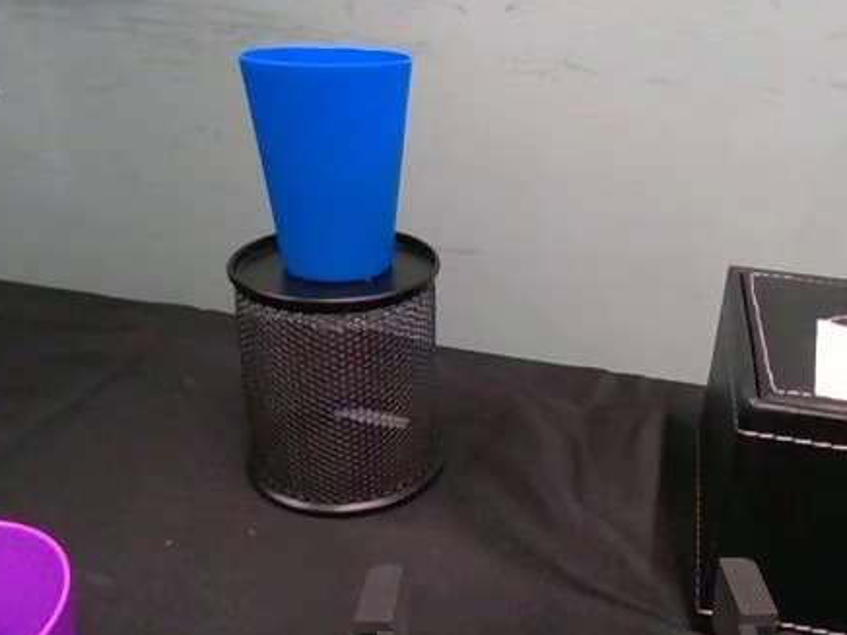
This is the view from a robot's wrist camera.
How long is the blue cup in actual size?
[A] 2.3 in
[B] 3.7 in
B
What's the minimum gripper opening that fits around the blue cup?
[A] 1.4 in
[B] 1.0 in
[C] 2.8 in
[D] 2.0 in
D
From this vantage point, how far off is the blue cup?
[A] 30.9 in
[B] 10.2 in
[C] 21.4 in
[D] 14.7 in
B
